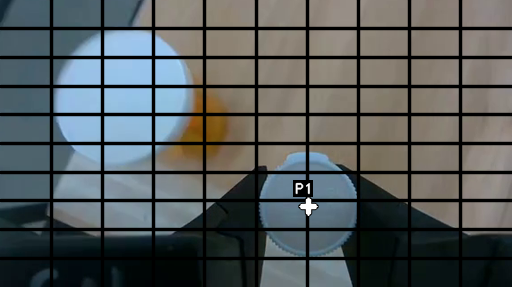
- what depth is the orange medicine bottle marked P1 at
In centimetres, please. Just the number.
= 7.5
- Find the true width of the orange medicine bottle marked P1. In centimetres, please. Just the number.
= 2.5
